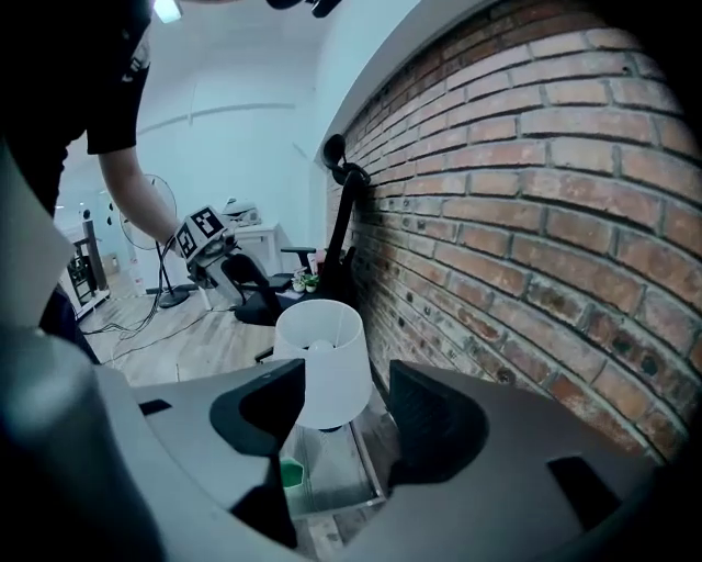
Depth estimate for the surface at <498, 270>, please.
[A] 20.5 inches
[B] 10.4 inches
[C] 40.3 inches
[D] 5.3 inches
[B] 10.4 inches

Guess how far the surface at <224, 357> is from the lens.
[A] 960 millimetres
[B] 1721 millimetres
[A] 960 millimetres

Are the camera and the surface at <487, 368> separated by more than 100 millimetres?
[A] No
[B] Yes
[B] Yes

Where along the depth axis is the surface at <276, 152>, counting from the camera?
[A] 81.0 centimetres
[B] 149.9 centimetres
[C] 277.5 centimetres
[B] 149.9 centimetres

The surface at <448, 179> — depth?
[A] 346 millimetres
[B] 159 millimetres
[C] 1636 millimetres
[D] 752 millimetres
[A] 346 millimetres

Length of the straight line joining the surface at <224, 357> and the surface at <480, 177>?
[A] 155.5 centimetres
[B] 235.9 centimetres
[A] 155.5 centimetres

